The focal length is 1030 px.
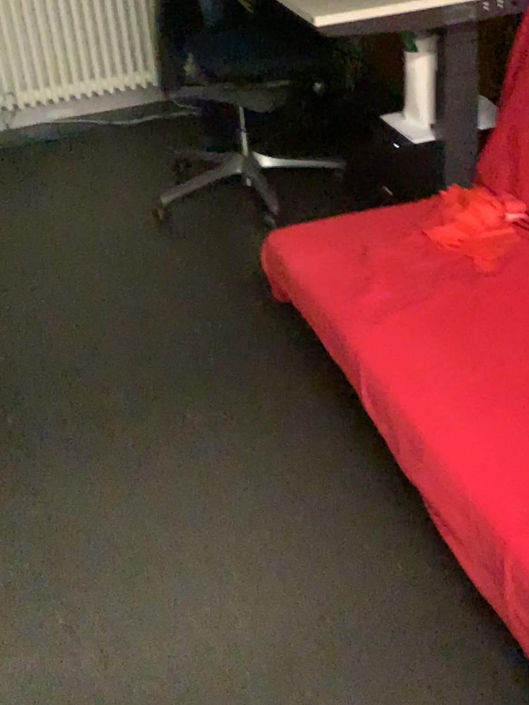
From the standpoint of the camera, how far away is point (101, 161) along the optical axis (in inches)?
152

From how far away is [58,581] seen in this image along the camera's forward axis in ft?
6.65

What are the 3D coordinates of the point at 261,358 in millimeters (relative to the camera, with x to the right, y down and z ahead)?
(-9, 16, 2625)

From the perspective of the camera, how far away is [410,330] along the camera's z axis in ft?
6.40

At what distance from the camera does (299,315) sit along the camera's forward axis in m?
2.19

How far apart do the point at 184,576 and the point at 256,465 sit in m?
0.35

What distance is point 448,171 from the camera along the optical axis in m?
2.58

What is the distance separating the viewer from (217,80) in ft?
10.3

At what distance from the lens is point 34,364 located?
106 inches

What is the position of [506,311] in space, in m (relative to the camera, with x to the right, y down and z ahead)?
(0.47, -0.08, 1.98)

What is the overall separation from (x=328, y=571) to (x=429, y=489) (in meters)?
0.37

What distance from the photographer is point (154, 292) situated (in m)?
2.96

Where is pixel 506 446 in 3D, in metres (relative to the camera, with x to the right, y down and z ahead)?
(0.39, 0.15, 1.66)

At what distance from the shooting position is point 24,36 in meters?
3.92

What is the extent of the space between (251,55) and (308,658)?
6.74ft
